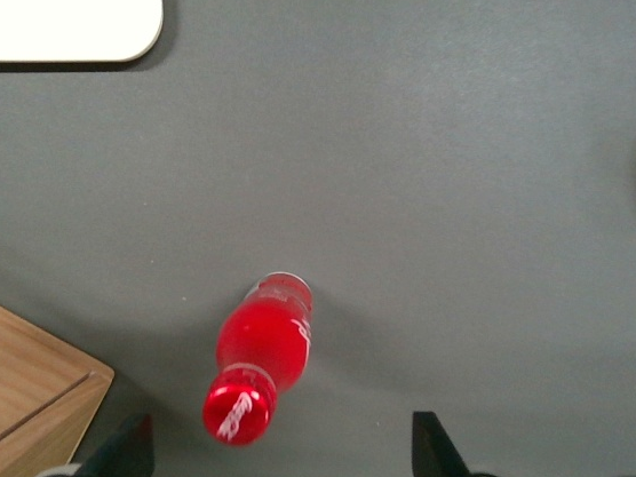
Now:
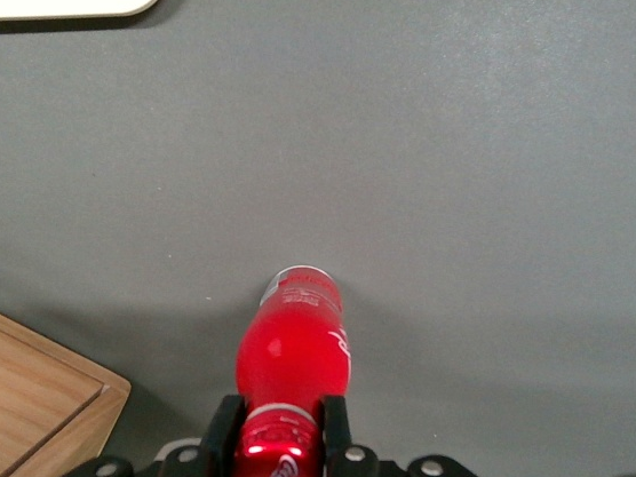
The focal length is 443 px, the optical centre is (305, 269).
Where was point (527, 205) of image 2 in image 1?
[456, 226]
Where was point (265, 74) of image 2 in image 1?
[237, 112]
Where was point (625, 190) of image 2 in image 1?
[537, 216]
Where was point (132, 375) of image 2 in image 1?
[116, 364]
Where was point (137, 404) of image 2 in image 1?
[119, 390]
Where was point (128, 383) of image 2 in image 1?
[112, 371]
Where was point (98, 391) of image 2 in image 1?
[86, 375]
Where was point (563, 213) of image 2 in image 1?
[486, 233]
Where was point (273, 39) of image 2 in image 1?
[244, 83]
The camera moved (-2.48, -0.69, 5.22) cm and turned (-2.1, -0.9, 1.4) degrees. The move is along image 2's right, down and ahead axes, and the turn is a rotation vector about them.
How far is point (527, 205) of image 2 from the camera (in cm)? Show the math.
In image 1: (456, 226)
Lens distortion: small
Without the rotation = (456, 226) rotated by (2.1, 0.9, -1.4) degrees = (463, 205)
Parallax in x = 463 - 527 = -64 px
Pixels from centre = 463 - 305 = 158 px
Depth = (focal length * move right - pixels from centre * move ahead) / parallax = (443 * (-2.48) - 158 * 5.22) / (-64) = (-1098.64 - 824.76) / (-64) = -1923.4 / (-64) = 30.1 cm
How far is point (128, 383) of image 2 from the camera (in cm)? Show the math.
In image 1: (112, 371)
Lens distortion: small
Without the rotation = (112, 371) rotated by (2.1, 0.9, -1.4) degrees = (124, 358)
Parallax in y = 358 - 383 = -25 px
Pixels from centre = 358 - 269 = 89 px
Depth = (focal length * move down - pixels from centre * move ahead) / parallax = (443 * (-0.69) - 89 * 5.22) / (-25) = (-305.67 - 464.58) / (-25) = -770.25 / (-25) = 30.8 cm
